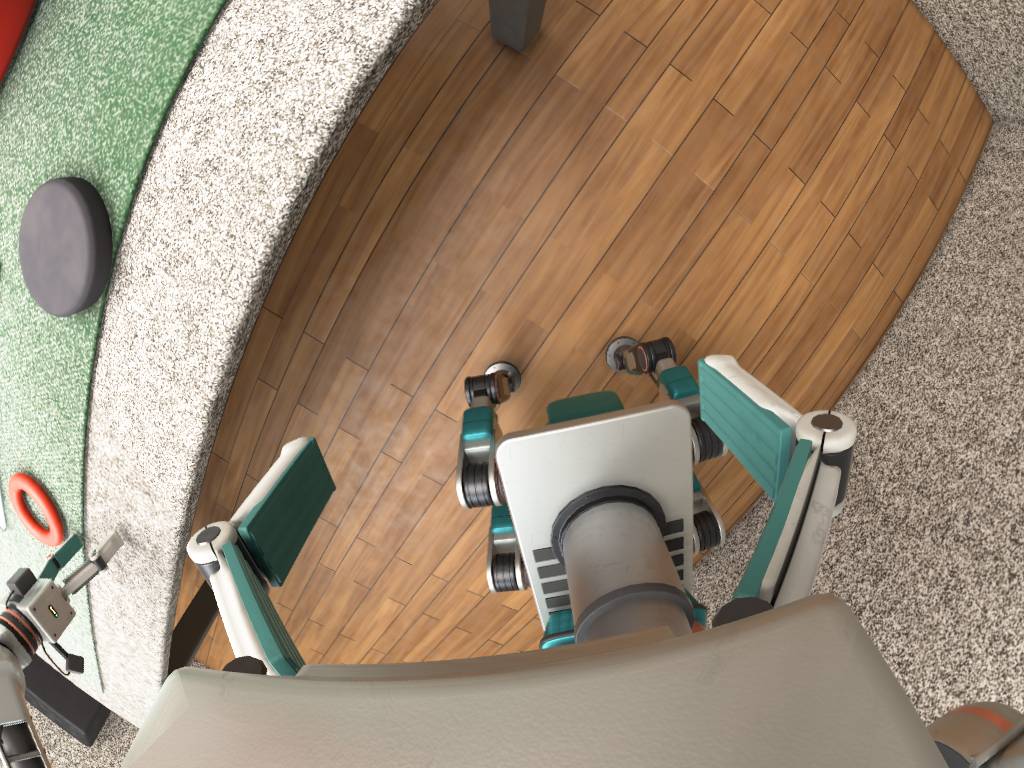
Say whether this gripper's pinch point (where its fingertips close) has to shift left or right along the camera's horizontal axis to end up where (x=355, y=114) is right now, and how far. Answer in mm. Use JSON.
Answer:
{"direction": "left", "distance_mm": 135}

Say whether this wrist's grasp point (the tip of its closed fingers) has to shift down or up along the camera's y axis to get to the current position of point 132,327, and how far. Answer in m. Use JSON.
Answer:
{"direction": "up", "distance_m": 0.076}

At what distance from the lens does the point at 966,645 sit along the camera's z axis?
562 millimetres

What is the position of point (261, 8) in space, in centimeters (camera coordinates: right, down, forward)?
(-21.9, -32.9, 28.6)

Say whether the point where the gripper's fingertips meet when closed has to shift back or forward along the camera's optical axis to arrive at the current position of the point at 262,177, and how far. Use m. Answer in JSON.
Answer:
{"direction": "forward", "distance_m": 0.174}

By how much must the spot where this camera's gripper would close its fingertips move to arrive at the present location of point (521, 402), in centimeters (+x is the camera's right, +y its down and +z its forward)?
(2.7, 3.4, 110.8)

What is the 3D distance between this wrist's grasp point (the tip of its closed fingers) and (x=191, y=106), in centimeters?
42.1

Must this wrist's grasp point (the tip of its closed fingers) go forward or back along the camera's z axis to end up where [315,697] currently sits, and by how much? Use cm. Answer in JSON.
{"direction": "back", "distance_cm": 12.6}

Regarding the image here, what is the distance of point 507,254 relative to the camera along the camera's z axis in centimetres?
113.4

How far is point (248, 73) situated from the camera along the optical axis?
309mm

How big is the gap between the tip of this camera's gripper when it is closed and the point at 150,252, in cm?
42.7

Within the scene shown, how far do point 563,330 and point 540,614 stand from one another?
68.8 cm

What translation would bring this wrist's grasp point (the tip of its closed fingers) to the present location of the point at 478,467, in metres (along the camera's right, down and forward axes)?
(-0.056, 0.128, 0.643)

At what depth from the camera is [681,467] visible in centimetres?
71.7

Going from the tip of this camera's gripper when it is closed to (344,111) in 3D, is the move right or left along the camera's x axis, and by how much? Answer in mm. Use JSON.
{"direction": "left", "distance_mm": 137}

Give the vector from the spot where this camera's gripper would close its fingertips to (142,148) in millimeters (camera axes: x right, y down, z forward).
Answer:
(-347, -238, 145)

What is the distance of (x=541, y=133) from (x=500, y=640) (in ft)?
5.572

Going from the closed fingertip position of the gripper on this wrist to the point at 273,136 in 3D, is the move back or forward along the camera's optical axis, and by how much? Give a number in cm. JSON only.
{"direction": "forward", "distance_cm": 16.1}

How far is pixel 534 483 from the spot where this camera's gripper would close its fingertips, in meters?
0.568

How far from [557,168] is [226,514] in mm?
1520
